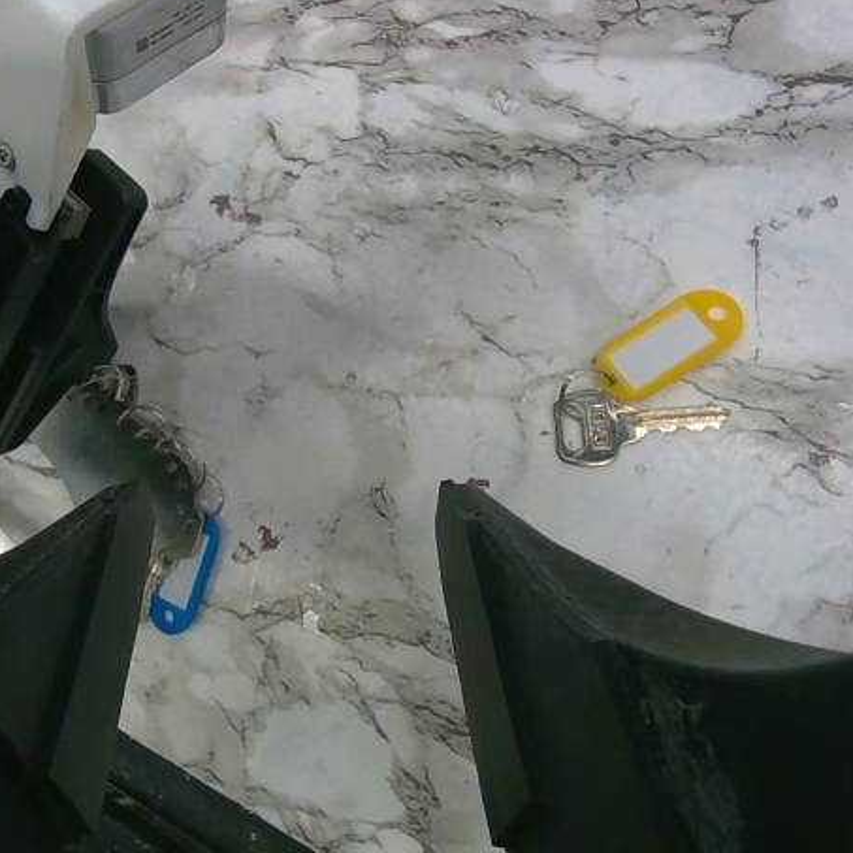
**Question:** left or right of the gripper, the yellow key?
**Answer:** right

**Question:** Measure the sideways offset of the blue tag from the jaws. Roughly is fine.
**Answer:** 50 millimeters to the left

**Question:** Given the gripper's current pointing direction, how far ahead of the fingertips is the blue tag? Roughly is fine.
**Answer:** about 40 millimeters

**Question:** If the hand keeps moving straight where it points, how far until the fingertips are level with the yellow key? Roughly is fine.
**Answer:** about 90 millimeters

